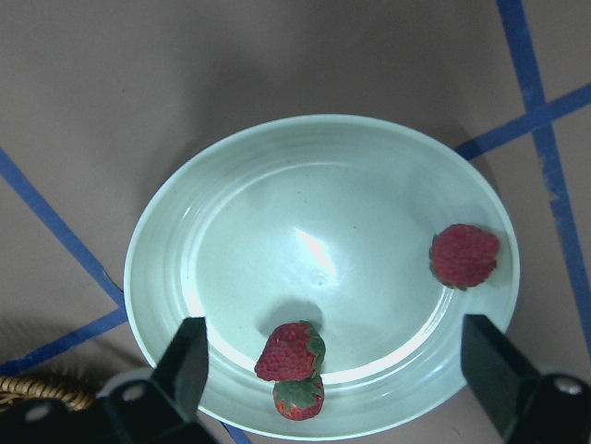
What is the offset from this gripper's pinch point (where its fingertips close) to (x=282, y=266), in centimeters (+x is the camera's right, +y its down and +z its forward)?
(-2.2, -1.4, 7.1)

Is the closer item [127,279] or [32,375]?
[127,279]

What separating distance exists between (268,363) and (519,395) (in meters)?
0.145

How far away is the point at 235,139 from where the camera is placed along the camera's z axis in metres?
0.177

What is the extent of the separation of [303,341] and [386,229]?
0.074 meters

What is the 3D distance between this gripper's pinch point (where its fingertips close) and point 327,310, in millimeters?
86

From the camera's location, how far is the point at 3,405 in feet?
0.864

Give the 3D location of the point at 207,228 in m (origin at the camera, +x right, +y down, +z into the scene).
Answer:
(-0.047, 0.004, 0.214)

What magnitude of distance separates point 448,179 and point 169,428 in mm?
159

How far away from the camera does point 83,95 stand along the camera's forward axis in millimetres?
193

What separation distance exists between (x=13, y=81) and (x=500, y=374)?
0.725 feet

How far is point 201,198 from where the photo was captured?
0.664 feet

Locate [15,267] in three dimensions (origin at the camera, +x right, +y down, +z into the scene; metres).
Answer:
(-0.155, 0.025, 0.232)

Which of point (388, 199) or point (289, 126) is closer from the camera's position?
point (289, 126)

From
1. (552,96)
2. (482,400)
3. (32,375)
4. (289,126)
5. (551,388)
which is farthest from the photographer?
(32,375)

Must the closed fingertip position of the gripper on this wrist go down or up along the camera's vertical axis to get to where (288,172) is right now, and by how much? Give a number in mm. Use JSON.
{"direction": "up", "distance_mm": 61}

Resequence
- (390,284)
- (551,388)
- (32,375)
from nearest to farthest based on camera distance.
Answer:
(551,388) < (390,284) < (32,375)

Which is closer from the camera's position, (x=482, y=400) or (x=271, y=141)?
(x=482, y=400)

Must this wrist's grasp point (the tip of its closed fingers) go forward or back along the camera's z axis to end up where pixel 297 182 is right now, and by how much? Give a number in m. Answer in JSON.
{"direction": "forward", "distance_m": 0.048}

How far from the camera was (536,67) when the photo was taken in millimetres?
192

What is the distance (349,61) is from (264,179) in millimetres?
65

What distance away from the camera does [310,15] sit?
0.181 meters

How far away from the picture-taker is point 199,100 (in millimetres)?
195

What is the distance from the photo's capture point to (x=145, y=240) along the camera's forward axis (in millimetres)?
201

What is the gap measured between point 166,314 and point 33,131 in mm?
109

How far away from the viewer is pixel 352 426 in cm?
26.2

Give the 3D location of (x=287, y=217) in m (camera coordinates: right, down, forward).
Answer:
(-0.008, -0.001, 0.216)
